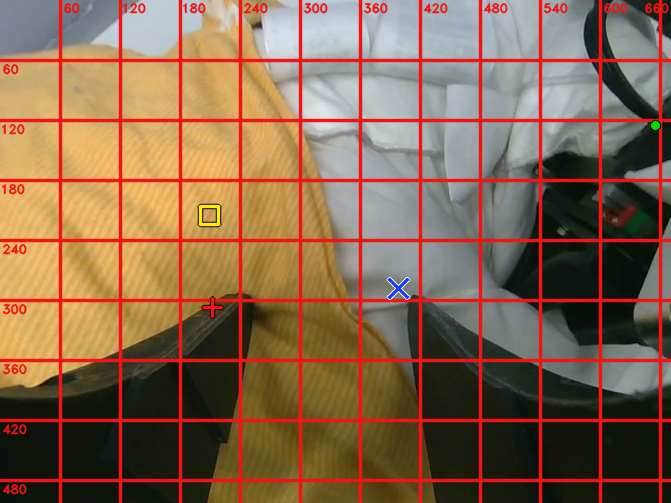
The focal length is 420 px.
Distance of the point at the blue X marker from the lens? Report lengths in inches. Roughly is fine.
6 inches.
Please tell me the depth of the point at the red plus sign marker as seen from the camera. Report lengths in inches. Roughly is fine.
5 inches.
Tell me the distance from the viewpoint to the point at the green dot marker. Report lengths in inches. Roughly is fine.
6 inches.
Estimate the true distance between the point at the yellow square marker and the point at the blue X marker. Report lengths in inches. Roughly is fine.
3 inches.
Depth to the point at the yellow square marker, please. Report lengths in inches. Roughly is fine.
5 inches.
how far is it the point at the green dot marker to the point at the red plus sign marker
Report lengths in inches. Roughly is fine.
6 inches.
